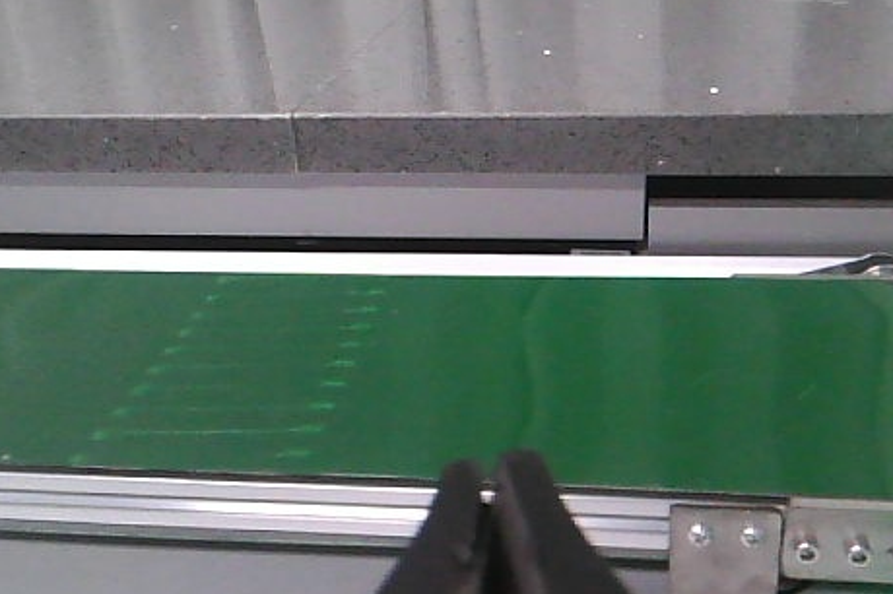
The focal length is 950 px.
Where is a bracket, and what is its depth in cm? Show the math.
Position in the image: (721, 544)
Opposite edges: (671, 588), (776, 590)
Span in pixels = √((776 - 671)² + (590 - 588)²) = 105 px
Real span ≈ 3.2 cm
Distance = focal length × real span / span in pixels = 950 × 3.2 / 105 = 29.0 cm
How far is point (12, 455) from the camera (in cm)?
33.1
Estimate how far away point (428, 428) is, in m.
0.332
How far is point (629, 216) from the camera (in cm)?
59.3
